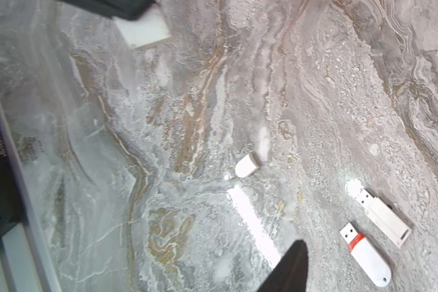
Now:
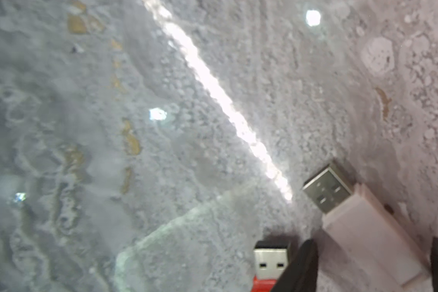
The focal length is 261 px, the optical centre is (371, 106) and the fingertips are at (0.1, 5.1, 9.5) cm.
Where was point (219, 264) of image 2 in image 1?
[326, 248]
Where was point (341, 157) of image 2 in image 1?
[368, 187]
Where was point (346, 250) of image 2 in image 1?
[376, 224]
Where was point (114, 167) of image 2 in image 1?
[292, 207]
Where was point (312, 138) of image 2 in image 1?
[357, 182]
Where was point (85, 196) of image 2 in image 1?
[281, 222]
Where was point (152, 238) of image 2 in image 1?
[302, 238]
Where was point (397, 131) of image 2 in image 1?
[385, 173]
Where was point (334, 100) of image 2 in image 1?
[363, 166]
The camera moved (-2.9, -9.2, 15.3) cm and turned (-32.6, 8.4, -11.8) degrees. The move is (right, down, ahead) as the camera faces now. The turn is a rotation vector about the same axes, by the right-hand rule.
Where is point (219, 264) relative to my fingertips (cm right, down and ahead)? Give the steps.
In image 1: (326, 248)
Lens distortion: small
Corrected for the turn = (326, 248) rotated by (32.6, -8.4, 11.8) degrees = (281, 76)
Shift in y = 76 - 264 = -188 px
Pixels from centre = 76 - 106 = -30 px
Depth = (focal length × move down - pixels from centre × move ahead) / shift = (261 × (-9.2) - (-30) × 15.3) / (-188) = (-2401.2 - (-459)) / (-188) = -1942.2 / (-188) = 10.3 cm
Right of the camera ≈ -6.0 cm
Down from the camera ≈ 5.8 cm
Offset = (right, down, depth) - fingertips = (-6.0, 5.8, 10.3) - (0.1, 5.1, 9.5) = (-6.1, 0.7, 0.8) cm
Between the fingers? no
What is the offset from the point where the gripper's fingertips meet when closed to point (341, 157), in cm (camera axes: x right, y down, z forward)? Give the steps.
In image 1: (368, 187)
Lens distortion: small, but non-square pixels can throw off triangulation
Estimated depth ≈ 8.8 cm
Right of the camera = (x - centre x) × depth / focal length = (341 - 371) × 8.8 / 261 = -1.0 cm
Down from the camera = (y - centre y) × depth / focal length = (157 - 106) × 8.8 / 261 = 1.7 cm
Offset = (right, down, depth) - fingertips = (-1.0, 1.7, 8.8) - (0.1, 5.1, 9.5) = (-1.1, -3.4, -0.7) cm
Between the fingers? no
